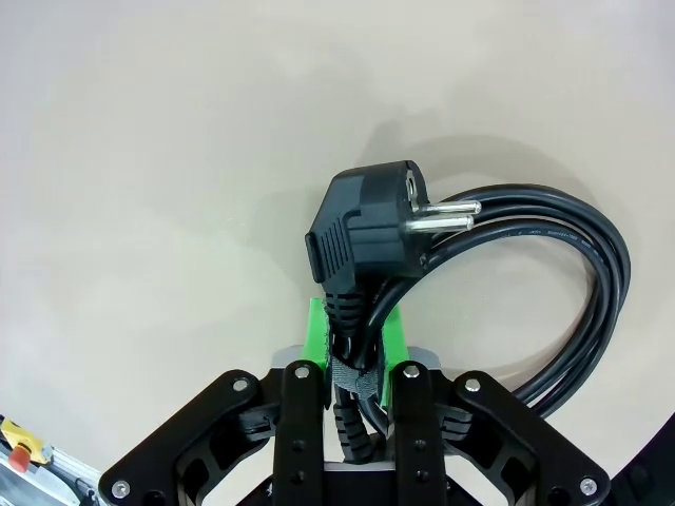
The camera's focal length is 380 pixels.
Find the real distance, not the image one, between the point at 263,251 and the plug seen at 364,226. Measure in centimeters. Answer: Estimated: 6.9 cm.
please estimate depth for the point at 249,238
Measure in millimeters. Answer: Estimated at 164 mm.
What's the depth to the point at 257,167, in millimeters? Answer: 151 mm.
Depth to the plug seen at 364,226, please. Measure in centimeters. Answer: Around 11.1 cm.
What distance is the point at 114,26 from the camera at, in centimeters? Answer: Its depth is about 12.4 cm.
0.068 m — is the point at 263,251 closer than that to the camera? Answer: nope
